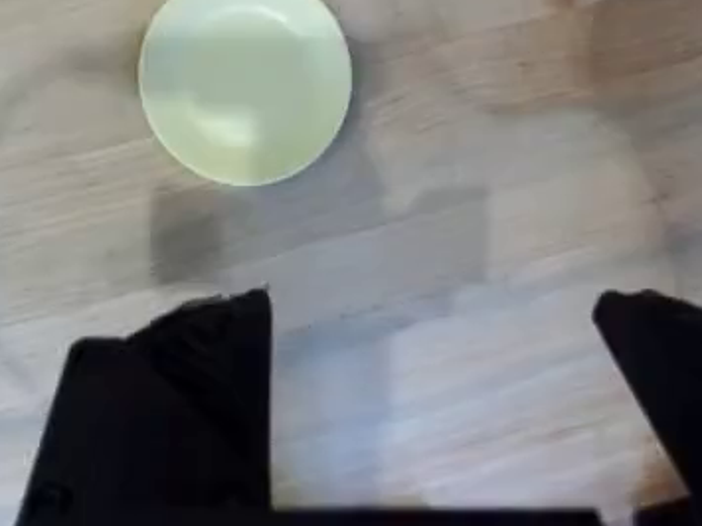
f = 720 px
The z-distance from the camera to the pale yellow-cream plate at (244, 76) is 387mm.
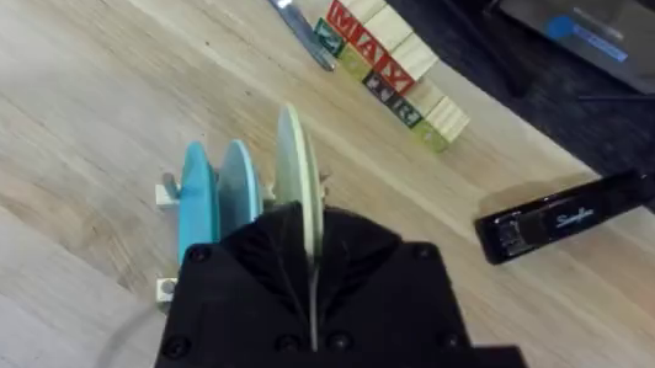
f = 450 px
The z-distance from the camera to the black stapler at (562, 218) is 347mm.
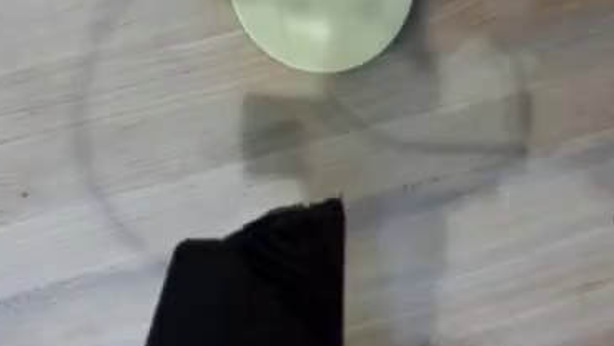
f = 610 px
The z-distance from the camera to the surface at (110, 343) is 434mm.
